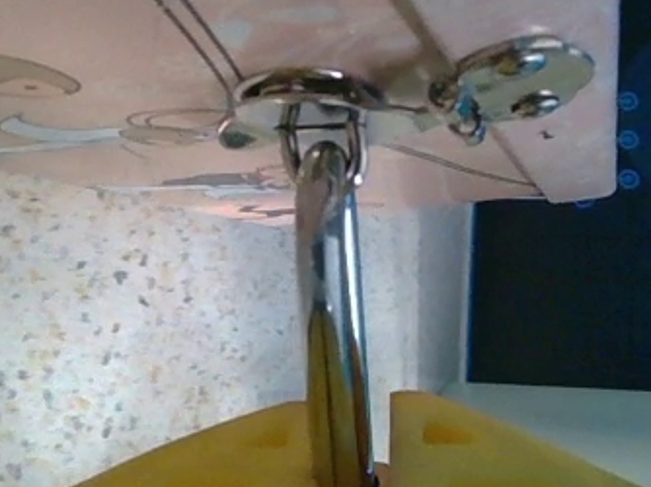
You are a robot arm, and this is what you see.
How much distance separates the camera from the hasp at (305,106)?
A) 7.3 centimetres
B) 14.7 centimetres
A
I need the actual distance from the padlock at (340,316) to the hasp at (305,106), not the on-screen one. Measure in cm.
2.0 centimetres.
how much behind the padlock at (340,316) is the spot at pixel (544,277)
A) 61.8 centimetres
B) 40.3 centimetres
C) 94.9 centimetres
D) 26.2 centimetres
A
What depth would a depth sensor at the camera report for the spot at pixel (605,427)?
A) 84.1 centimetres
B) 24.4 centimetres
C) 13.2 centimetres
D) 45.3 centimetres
D
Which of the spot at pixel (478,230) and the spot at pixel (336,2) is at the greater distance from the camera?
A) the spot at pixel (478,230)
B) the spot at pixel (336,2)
A
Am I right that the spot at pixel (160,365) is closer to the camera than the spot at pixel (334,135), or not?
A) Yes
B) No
B
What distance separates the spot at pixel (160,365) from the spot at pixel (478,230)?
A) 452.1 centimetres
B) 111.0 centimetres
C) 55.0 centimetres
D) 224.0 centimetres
C
